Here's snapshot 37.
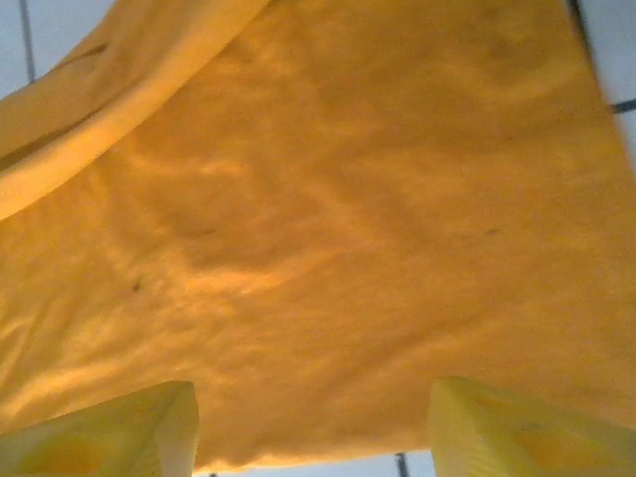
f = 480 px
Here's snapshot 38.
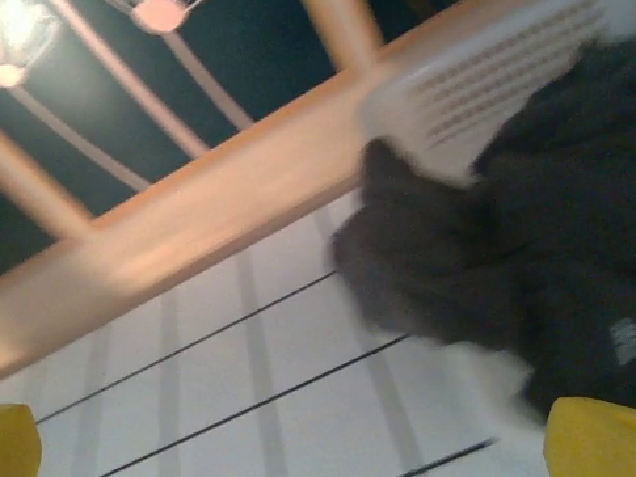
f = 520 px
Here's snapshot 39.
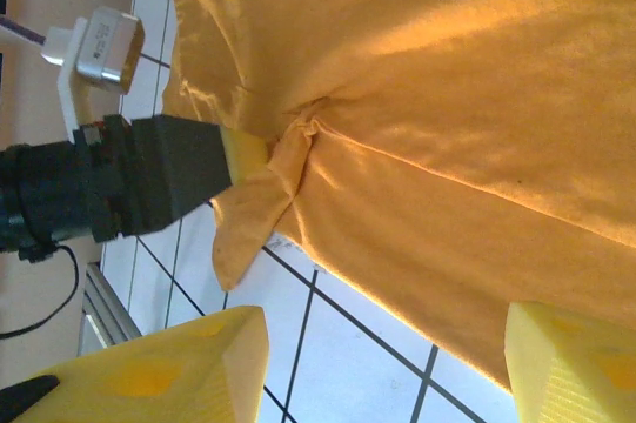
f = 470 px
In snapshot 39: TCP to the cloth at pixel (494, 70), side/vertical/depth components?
right 5.2 cm, up 1.3 cm, forward 14.2 cm
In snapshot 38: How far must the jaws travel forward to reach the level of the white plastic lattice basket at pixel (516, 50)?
about 39.5 cm
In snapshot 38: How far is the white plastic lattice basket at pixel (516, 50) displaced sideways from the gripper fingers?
right 19.8 cm
